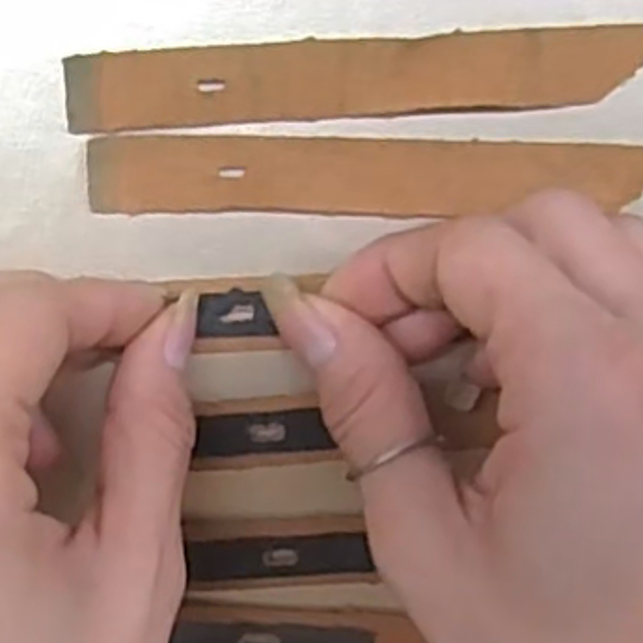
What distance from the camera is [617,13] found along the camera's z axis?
0.796 ft

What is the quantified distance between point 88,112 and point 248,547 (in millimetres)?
105

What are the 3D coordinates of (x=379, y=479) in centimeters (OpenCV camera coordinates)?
(1.0, 3.0, 21.5)

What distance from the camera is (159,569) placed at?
0.668 feet

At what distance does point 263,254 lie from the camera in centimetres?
24.1

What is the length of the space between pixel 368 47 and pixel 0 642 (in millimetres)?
141

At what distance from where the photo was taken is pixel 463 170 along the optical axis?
0.793 feet

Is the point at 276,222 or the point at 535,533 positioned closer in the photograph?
the point at 535,533

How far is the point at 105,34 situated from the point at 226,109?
0.099 ft

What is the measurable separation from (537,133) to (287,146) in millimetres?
55

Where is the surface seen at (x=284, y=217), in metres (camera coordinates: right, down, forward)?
(-0.009, -0.023, 0.240)

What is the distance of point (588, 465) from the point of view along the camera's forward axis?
183mm

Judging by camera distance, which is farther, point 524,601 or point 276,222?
point 276,222

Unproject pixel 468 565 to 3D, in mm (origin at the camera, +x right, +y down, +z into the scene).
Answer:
(25, 43, 200)

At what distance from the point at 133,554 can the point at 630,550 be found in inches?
3.37

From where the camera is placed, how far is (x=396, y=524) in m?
0.21

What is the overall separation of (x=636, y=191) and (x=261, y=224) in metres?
0.08

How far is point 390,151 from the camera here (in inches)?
9.40

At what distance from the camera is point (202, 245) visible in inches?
9.35

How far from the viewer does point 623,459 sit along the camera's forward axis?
7.17 inches
